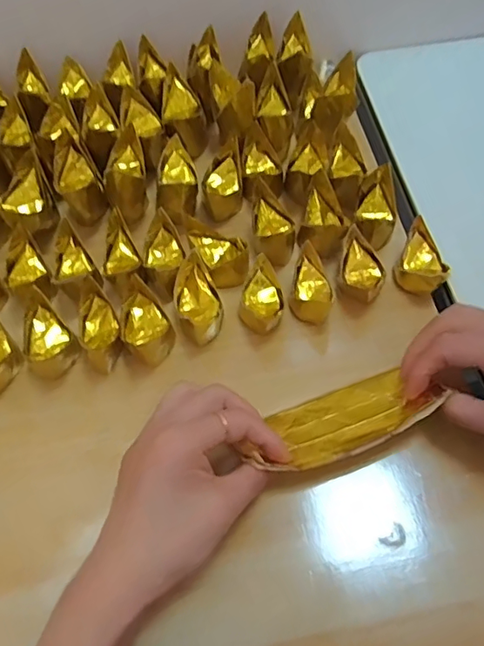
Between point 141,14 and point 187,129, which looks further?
point 141,14

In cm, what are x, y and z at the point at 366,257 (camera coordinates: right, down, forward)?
(9.1, -4.8, 37.7)

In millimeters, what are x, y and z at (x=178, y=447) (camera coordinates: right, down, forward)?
(-32, 63, 258)

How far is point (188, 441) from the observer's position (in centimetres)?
25.9

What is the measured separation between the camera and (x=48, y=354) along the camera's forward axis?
0.353m

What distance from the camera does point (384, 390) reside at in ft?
1.074

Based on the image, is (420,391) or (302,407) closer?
(420,391)

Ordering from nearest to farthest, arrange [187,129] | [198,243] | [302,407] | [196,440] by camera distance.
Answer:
1. [196,440]
2. [302,407]
3. [198,243]
4. [187,129]

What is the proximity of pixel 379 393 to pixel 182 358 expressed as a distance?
0.458 ft

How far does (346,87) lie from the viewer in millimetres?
439

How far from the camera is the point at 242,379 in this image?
37.6cm

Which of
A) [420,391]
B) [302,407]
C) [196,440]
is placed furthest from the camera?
[302,407]

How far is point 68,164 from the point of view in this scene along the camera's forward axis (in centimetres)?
39.5

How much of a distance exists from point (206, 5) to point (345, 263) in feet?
0.999

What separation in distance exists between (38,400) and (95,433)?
1.82 inches

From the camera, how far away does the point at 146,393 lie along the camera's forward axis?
36.5 cm

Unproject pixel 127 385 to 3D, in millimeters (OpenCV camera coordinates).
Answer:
(-82, 44, 366)

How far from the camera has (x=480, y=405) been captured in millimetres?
285

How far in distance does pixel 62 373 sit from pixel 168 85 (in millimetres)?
256

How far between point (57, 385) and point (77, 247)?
105 mm

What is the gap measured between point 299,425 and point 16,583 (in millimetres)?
195

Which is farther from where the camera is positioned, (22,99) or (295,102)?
(295,102)

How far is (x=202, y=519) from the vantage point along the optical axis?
0.255 m
